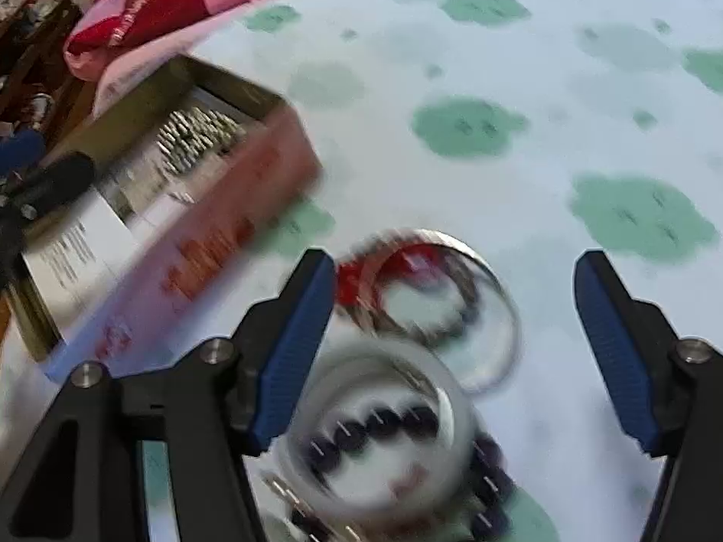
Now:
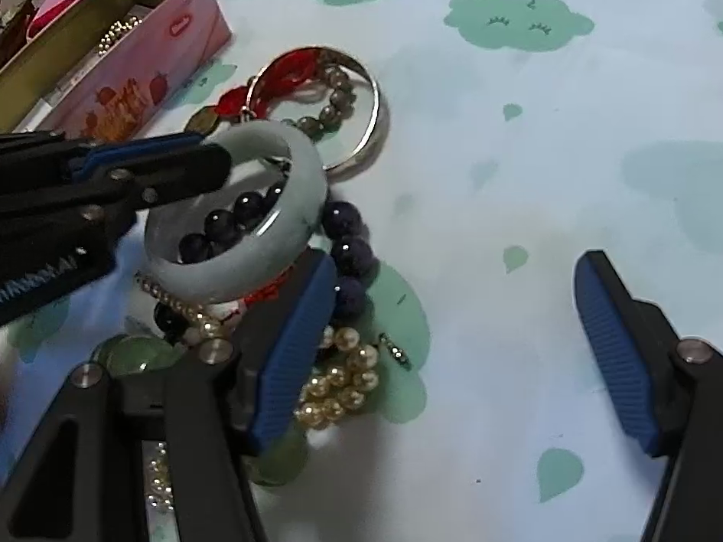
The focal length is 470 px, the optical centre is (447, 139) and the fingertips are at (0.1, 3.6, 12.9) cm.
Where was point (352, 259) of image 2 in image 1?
[499, 495]
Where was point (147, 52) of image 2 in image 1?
[232, 197]
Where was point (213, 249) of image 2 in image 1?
[342, 458]
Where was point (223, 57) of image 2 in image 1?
[315, 198]
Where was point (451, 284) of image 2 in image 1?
[582, 511]
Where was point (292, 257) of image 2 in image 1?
[444, 501]
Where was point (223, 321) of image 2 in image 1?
[368, 539]
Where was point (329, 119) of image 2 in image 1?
[457, 329]
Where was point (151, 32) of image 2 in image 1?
[238, 176]
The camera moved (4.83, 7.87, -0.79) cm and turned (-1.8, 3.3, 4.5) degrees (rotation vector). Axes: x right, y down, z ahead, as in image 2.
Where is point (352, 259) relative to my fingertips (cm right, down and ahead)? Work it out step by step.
In image 1: (499, 495)
Lens distortion: too large to triangulate
Depth ≈ 13.8 cm
Right of the camera ≈ -2.9 cm
Down from the camera ≈ 3.7 cm
Offset = (right, down, depth) - fingertips = (-2.9, 3.7, 13.8) - (0.1, 3.6, 12.9) = (-3.0, 0.1, 0.9) cm
If I closed now, would that point be between the fingertips? maybe
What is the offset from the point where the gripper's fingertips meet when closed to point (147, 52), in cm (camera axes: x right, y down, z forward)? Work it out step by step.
In image 1: (232, 197)
Lens distortion: too large to triangulate
Depth ≈ 21.7 cm
Right of the camera ≈ -16.5 cm
Down from the camera ≈ -4.8 cm
Offset = (right, down, depth) - fingertips = (-16.5, -4.8, 21.7) - (0.1, 3.6, 12.9) = (-16.6, -8.4, 8.8) cm
If I closed now, would that point be between the fingertips? no
